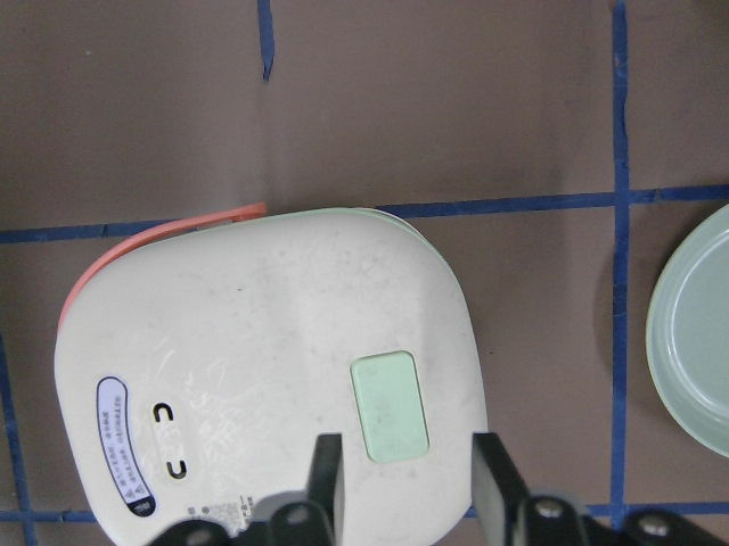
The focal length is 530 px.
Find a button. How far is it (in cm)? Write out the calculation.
Location: (388, 407)
Edges: (380, 354), (400, 461)
Apparent size = √((400 − 380)² + (461 − 354)²) = 109 px
Real size ≈ 4.6 cm
Distance = focal length × real size ÷ apparent size = 530 × 4.6 ÷ 109 = 22.4 cm
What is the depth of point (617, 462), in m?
0.401
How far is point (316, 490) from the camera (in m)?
0.124
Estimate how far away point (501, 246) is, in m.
0.384
